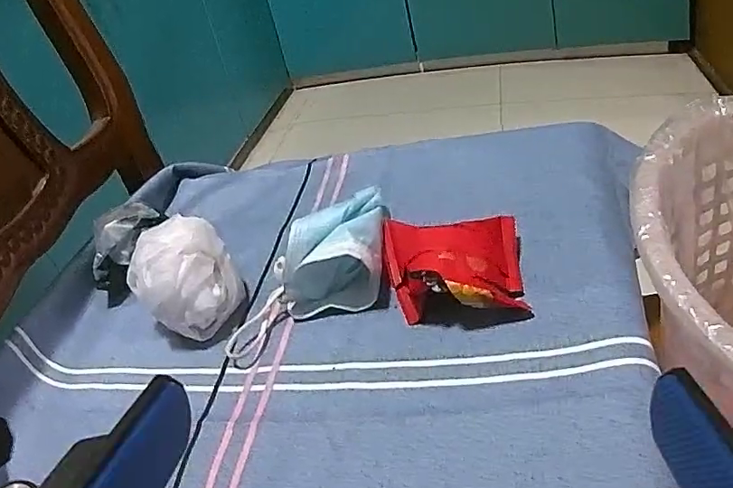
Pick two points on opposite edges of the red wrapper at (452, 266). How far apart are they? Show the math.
Real size ≈ 7.3 cm
Edge pixels: (389, 272), (517, 260)
Apparent size = √((517 − 389)² + (272 − 260)²) = 129 px
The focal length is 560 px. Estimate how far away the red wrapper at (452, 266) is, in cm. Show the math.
Depth = focal length × real size ÷ apparent size = 560 × 7.3 ÷ 129 = 31.7 cm
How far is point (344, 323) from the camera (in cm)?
32.0
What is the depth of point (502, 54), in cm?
160.6
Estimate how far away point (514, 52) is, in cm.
159.8
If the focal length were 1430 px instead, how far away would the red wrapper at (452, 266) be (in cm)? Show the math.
Depth = focal length × real size ÷ apparent size = 1430 × 7.3 ÷ 129 = 80.9 cm
